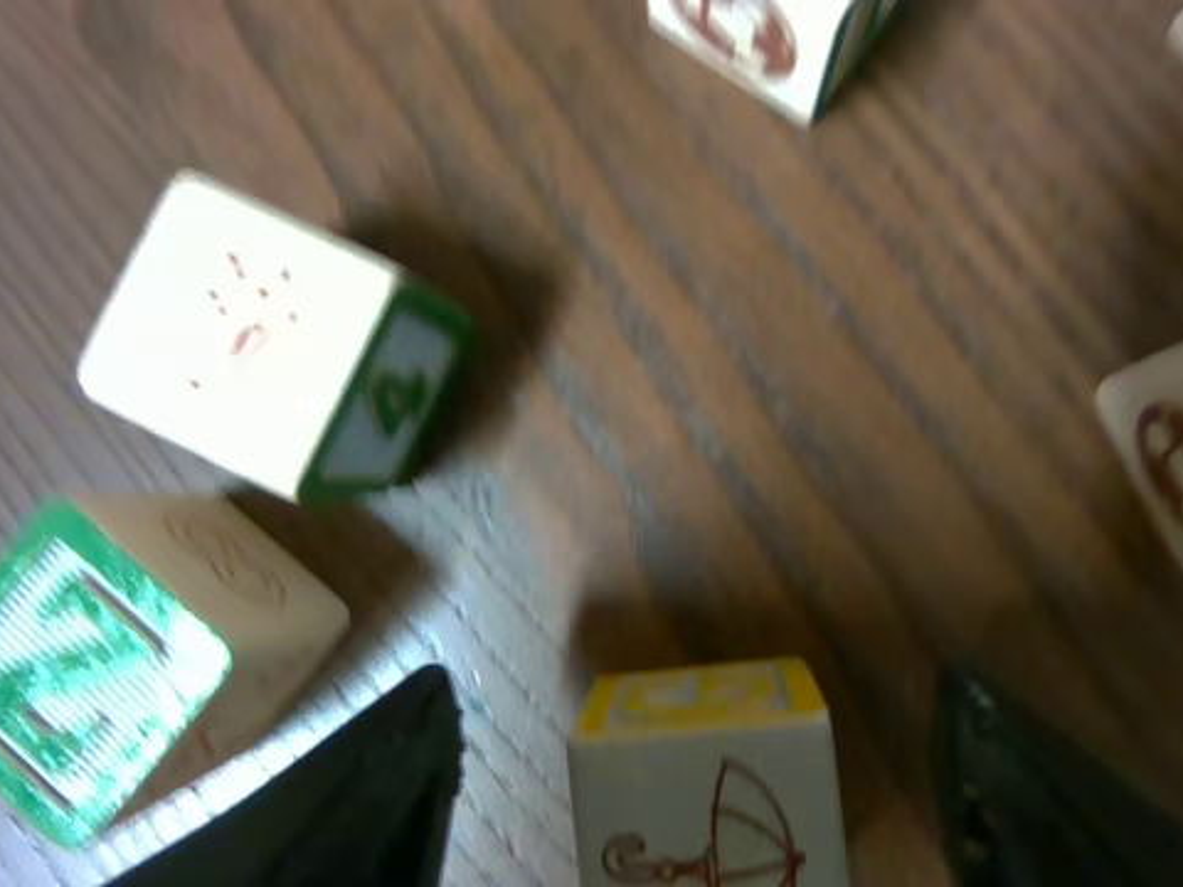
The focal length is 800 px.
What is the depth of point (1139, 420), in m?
0.108
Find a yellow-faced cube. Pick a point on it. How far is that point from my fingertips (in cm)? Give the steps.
Where the fingertips would meet: pixel (678, 733), depth ≈ 9.5 cm
Yellow-faced cube: pixel (701, 755), depth ≈ 8.7 cm
Forward = object depth - fingertip depth = 8.7 - 9.5 = -0.8 cm
Right of the fingertips ≈ 0.2 cm
Down from the fingertips ≈ -0.1 cm
Total distance = sqrt(forward^2 + right^2 + down^2) = sqrt((-0.8)^2 + 0.2^2 + (-0.1)^2) = 0.8 cm
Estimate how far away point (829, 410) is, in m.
0.119
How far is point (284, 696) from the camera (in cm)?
11.6
